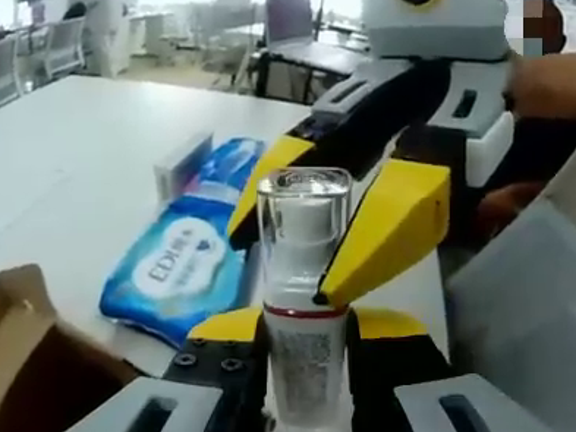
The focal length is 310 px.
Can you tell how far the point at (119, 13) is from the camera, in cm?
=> 259.3 cm or so.
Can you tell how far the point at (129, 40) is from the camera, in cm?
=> 330.1 cm or so.
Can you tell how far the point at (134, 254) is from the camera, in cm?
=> 27.7 cm or so.
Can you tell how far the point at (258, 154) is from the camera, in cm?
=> 41.8 cm or so.
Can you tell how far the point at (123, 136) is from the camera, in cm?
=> 53.2 cm or so.
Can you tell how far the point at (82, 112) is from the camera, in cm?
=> 61.0 cm or so.
